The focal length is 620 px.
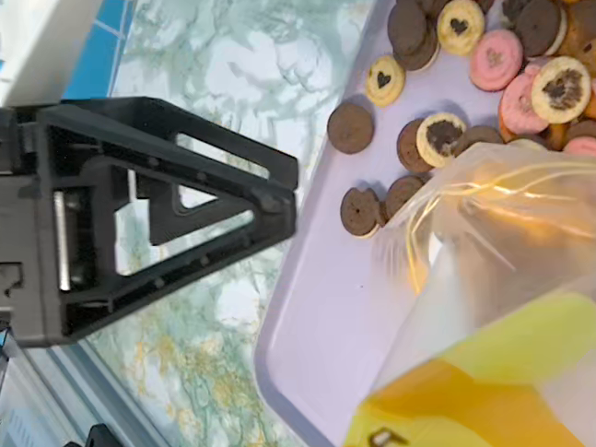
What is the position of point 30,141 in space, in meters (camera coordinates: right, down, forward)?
(-0.079, -0.023, 0.187)

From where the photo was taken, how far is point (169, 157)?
0.644ft

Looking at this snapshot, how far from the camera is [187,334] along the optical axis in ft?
1.70

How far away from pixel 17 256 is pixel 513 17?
26.9cm

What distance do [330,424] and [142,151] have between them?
0.872ft

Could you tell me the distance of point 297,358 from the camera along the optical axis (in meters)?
0.43

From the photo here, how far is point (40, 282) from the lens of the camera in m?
0.19

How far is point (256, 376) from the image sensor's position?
17.49 inches

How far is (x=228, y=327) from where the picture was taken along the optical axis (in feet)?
1.59

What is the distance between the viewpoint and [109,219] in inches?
7.87

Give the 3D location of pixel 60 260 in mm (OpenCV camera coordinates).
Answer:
(-70, 10, 189)

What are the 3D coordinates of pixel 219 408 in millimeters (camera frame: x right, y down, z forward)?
(-58, 133, 487)

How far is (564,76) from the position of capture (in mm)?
292

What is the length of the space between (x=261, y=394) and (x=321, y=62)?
223 millimetres

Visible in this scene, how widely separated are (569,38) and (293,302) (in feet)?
0.77

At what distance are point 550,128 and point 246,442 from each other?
302mm

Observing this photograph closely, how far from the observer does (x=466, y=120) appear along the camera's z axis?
349 mm

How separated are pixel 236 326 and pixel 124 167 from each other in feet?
0.98
